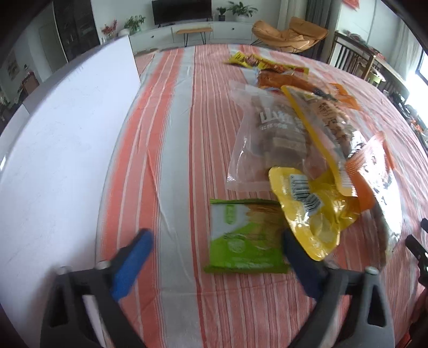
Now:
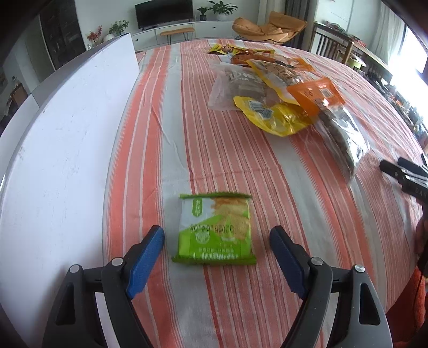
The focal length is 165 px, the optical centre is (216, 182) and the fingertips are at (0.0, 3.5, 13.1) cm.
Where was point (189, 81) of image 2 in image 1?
[202, 110]
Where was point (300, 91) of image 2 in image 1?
[359, 169]
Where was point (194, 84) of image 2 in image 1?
[209, 118]
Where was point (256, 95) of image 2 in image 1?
[298, 159]
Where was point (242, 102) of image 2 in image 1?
[281, 180]
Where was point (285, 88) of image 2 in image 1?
[343, 164]
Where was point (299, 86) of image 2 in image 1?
[358, 159]
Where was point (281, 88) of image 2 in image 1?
[334, 157]
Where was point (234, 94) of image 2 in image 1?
[265, 150]
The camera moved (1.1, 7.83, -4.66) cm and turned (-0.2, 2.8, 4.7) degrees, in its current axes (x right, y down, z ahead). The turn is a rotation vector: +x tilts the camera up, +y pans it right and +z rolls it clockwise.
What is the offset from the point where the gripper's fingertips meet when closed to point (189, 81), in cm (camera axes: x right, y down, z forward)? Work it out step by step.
In image 1: (202, 110)
Lens distortion: too large to triangulate
Depth by eye ~ 22.0 cm
Right of the camera ~ -4.2 cm
Down from the camera ~ -15.8 cm
From the fingertips = (right, down, depth) - fingertips = (-4.2, -15.8, 22.0) - (0.0, 3.5, 13.1) = (-4.2, -19.3, 8.9) cm
Between the fingers? no
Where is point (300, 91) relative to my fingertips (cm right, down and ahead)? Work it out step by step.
In image 1: (359, 169)
Lens distortion: too large to triangulate
Depth by eye ~ 13.6 cm
Right of the camera ~ 8.7 cm
Down from the camera ~ -9.5 cm
From the fingertips = (right, down, depth) - fingertips = (8.7, -9.5, 13.6) - (0.0, 3.5, 13.1) = (8.7, -13.0, 0.5) cm
Between the fingers? no
